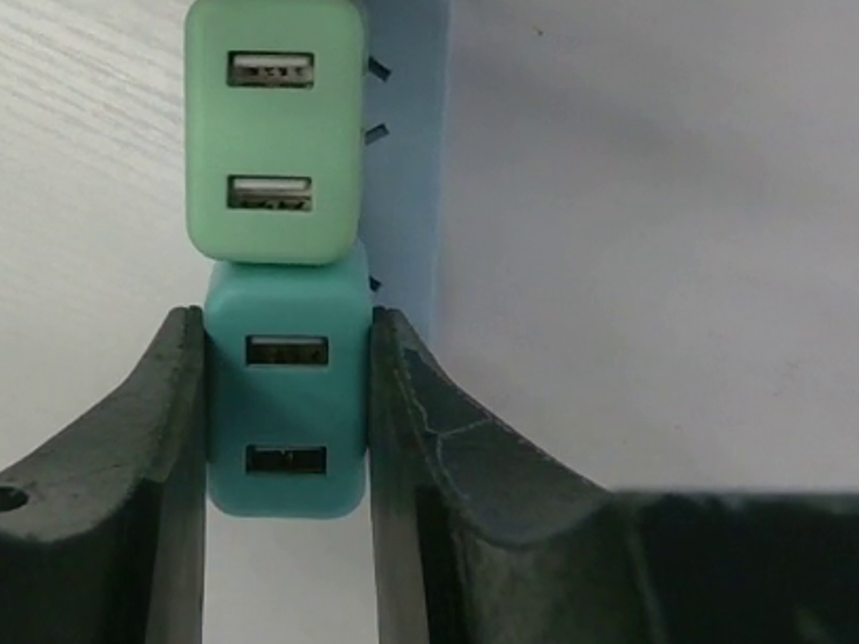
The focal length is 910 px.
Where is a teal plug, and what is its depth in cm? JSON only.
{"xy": [285, 314], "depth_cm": 13.5}
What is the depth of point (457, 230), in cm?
21.1
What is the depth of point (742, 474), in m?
0.22
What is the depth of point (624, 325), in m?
0.21
